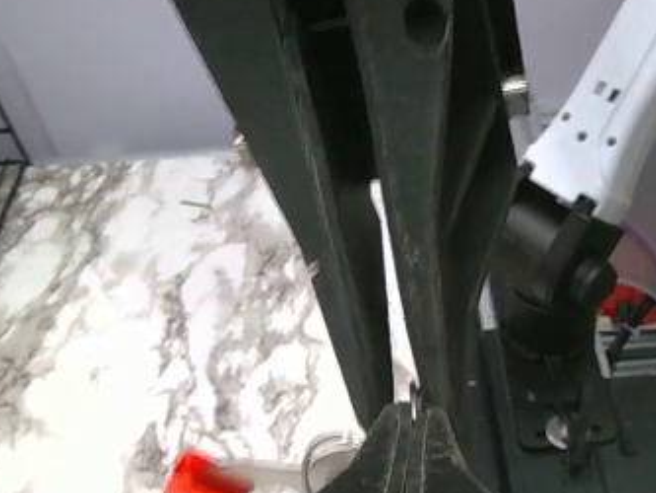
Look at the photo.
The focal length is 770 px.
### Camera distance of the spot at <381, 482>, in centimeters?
approximately 10.1 cm

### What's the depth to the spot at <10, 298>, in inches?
approximately 26.1 in

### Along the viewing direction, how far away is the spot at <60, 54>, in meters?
approximately 0.756 m

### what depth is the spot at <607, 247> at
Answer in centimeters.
approximately 46.4 cm

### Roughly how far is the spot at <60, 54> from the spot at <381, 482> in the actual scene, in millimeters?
approximately 727 mm

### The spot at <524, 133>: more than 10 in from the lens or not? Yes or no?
yes

